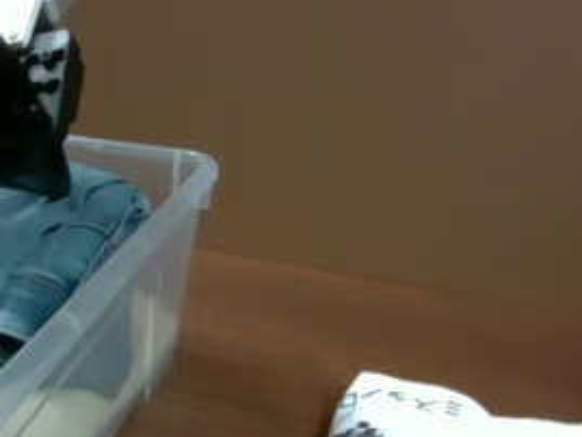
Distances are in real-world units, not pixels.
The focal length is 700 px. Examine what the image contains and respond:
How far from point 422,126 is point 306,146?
0.094 m

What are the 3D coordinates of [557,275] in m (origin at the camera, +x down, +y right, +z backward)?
(0.049, 0.212, -0.614)

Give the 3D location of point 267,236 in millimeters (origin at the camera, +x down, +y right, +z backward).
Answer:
(17, -23, -646)

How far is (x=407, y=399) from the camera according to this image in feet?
1.337

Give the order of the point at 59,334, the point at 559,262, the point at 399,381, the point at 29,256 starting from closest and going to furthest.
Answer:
the point at 59,334 < the point at 29,256 < the point at 399,381 < the point at 559,262

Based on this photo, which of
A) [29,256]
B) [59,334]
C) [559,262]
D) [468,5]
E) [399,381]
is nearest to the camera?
[59,334]

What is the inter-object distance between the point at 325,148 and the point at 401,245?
4.19 inches

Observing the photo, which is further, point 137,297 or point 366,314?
point 366,314

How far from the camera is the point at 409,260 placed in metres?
0.631

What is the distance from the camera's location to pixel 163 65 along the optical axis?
0.607 m

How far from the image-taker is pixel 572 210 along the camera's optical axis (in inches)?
23.37

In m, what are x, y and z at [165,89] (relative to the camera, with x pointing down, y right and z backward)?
(-0.112, -0.110, -0.613)

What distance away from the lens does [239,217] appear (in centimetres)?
64.4

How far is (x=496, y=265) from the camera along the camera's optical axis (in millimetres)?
619

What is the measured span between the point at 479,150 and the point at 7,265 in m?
0.386

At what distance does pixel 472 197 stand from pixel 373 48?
0.473 feet

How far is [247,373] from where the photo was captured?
1.538 ft

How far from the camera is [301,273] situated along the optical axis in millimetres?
634

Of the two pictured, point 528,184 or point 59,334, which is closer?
point 59,334

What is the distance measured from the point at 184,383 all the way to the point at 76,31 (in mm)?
338

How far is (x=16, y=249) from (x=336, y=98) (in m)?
0.319

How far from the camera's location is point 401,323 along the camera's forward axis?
0.567 metres
